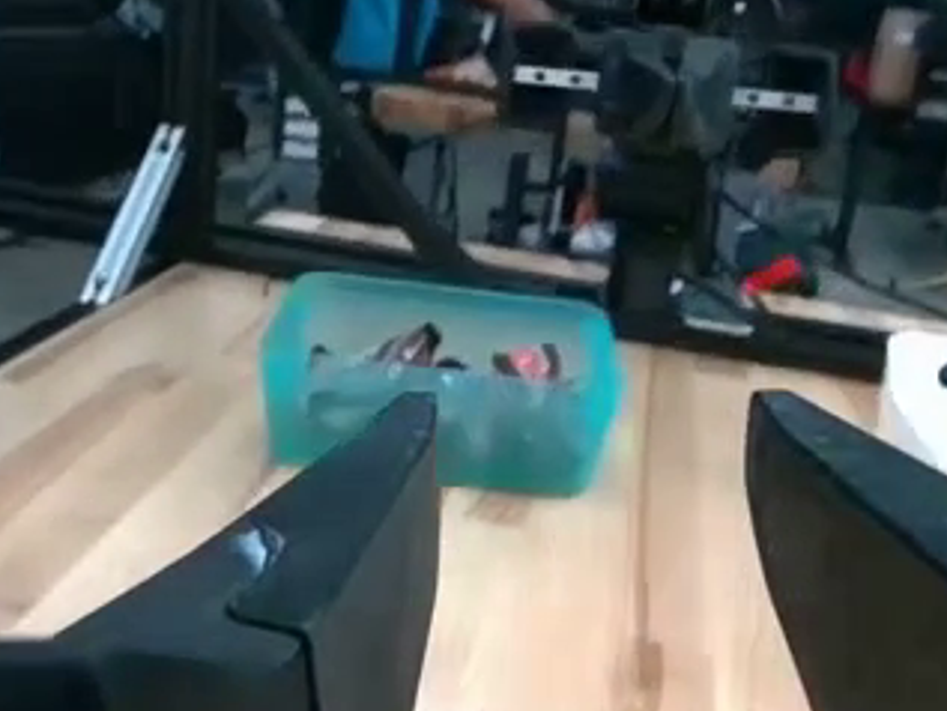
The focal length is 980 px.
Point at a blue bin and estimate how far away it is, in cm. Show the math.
Pixel: (521, 428)
Edge pixels: (260, 363), (616, 405)
Size in the image = sqrt((616 - 260)^2 + (405 - 363)^2) = 358 px
Actual size: about 17.5 cm
Distance = focal length * actual size / size in the image = 980 * 17.5 / 358 = 47.9 cm
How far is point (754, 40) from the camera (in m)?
0.558
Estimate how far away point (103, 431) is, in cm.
50.4
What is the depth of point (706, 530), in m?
0.492
